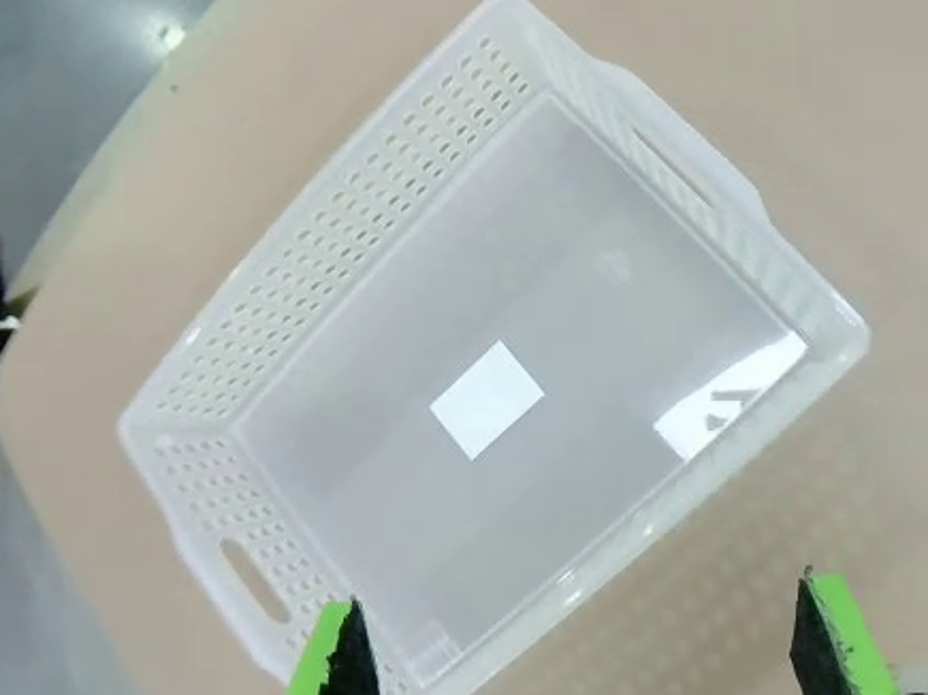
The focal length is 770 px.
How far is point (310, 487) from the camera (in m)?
0.416
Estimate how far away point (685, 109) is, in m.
0.376
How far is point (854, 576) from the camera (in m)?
0.349
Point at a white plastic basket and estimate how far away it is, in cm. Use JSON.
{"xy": [517, 331], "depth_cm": 39.2}
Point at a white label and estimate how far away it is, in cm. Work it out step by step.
Pixel: (487, 399)
Edge pixels: (448, 434), (522, 367)
Size in pixels = √((522 − 448)² + (434 − 367)²) = 100 px
Actual size ≈ 5.3 cm
Depth = focal length × actual size / size in pixels = 770 × 5.3 / 100 = 40.8 cm
